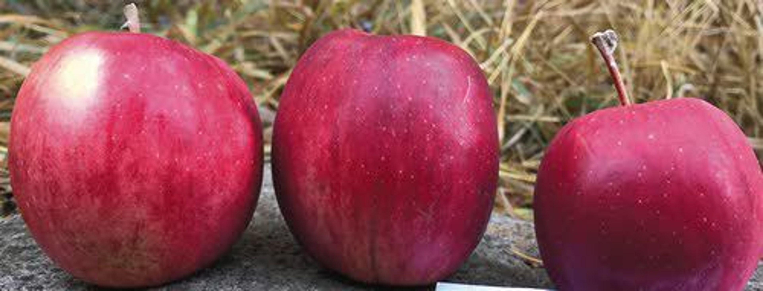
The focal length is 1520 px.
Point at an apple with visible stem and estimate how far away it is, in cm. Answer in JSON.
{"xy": [134, 157], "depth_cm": 43.3}
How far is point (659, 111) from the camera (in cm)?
44.1
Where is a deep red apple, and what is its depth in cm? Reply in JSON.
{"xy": [385, 155], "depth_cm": 44.5}
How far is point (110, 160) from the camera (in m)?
0.432
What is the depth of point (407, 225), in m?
0.453
